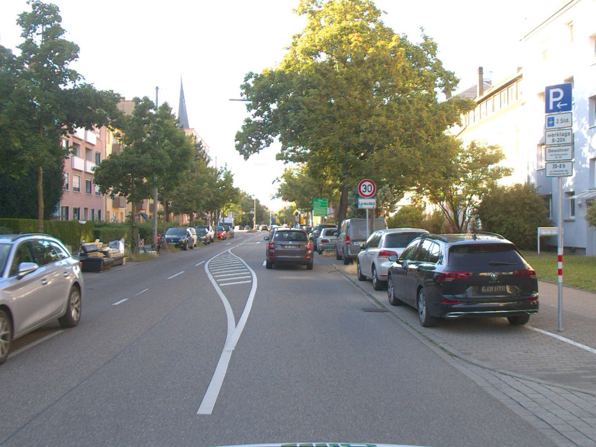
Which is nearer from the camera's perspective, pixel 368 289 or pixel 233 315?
pixel 233 315

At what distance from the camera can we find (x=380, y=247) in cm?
1514

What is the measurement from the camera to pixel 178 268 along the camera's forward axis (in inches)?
892

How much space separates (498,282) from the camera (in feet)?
29.7

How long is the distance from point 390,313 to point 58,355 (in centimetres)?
636

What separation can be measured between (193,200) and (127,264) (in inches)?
942

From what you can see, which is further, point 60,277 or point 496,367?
point 60,277

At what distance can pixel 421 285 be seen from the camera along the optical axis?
10332 mm

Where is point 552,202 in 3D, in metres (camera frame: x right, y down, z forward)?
(13.71, -1.06, 32.35)

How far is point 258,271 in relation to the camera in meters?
20.1

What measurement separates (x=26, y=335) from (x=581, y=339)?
742cm

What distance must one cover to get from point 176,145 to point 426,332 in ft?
99.9

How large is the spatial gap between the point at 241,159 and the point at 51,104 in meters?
14.7

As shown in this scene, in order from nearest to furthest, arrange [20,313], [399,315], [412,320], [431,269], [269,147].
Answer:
[20,313] → [431,269] → [412,320] → [399,315] → [269,147]

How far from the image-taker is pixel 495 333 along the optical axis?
8.97m

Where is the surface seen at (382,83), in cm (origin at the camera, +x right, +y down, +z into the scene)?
(274, -432, 1943)

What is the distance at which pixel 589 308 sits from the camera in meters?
11.3

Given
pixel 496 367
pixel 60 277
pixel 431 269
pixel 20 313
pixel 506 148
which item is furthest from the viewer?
pixel 506 148

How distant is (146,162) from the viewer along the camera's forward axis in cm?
2675

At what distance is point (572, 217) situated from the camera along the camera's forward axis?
30760 millimetres

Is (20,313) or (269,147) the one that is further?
(269,147)

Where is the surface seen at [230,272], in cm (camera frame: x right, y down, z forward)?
(-222, 152, 1967)

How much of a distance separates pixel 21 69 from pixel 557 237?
26.5m
